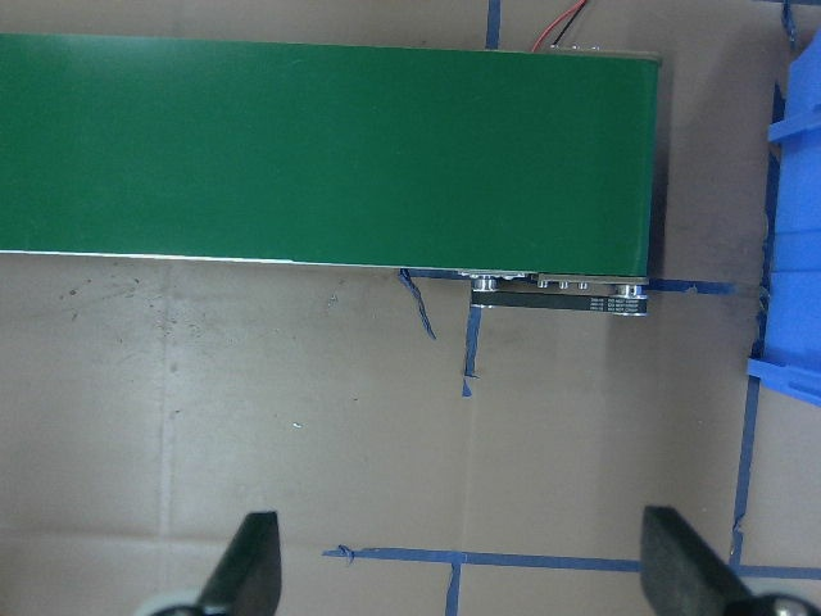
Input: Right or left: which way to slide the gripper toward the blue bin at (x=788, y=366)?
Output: Right
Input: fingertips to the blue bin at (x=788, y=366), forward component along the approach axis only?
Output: Approx. 285mm
